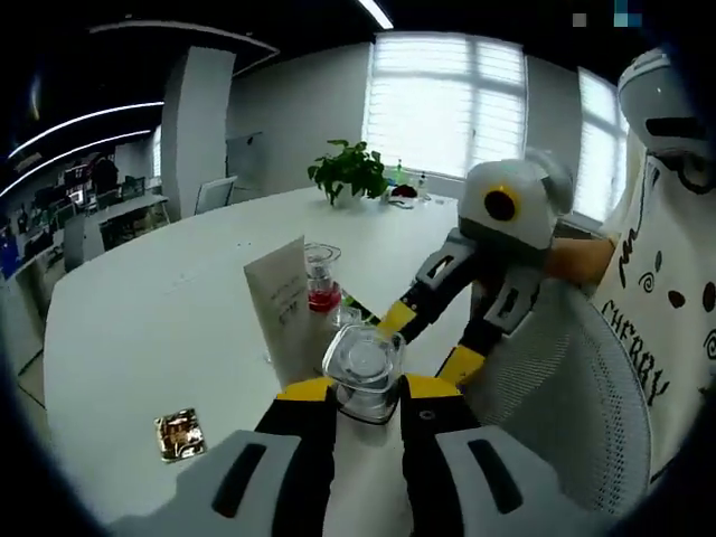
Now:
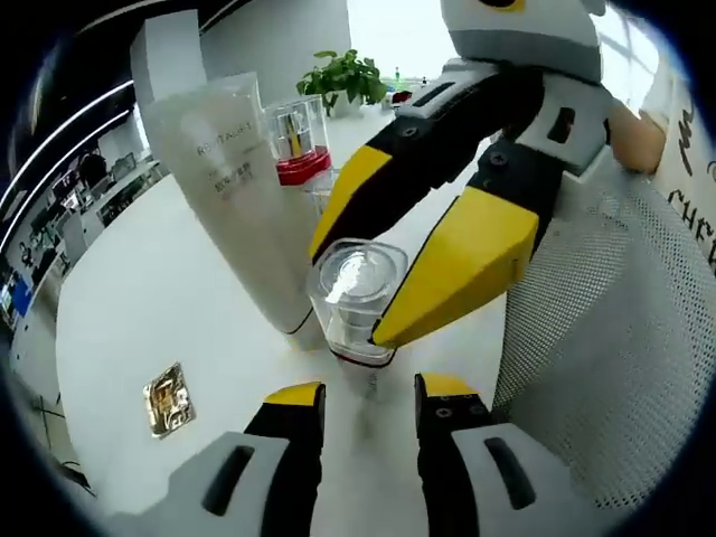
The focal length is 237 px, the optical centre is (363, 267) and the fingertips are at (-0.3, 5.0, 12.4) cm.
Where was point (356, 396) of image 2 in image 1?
[358, 440]
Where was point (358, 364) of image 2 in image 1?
[361, 421]
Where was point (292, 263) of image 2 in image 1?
[309, 362]
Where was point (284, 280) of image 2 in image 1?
[302, 373]
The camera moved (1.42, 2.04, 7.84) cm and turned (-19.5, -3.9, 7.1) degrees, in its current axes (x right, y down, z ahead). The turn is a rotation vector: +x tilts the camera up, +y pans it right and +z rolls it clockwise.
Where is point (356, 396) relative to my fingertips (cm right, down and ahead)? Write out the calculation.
Same point in image 1: (358, 440)
Lens distortion: too large to triangulate
Depth by eye ≈ 15.2 cm
Right of the camera ≈ -0.5 cm
Down from the camera ≈ 9.2 cm
From the fingertips = (right, down, depth) - fingertips = (-0.5, 9.2, 15.2) - (-0.3, 5.0, 12.4) = (-0.2, 4.2, 2.8) cm
Between the fingers? no
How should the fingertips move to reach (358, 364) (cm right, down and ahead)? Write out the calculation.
Same point in image 1: (361, 421)
Lens distortion: too large to triangulate
Depth by eye ≈ 10.3 cm
Right of the camera ≈ -0.2 cm
Down from the camera ≈ 4.5 cm
From the fingertips = (right, down, depth) - fingertips = (-0.2, 4.5, 10.3) - (-0.3, 5.0, 12.4) = (0.1, -0.5, -2.1) cm
Between the fingers? yes
